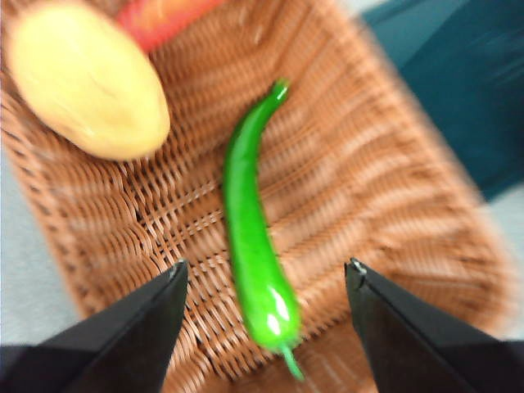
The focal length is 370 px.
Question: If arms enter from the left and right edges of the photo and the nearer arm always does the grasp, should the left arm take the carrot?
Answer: yes

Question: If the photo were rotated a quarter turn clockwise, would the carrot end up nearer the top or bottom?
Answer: top

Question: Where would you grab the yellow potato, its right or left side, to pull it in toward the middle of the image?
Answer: right

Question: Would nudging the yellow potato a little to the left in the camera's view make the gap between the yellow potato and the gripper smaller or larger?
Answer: larger

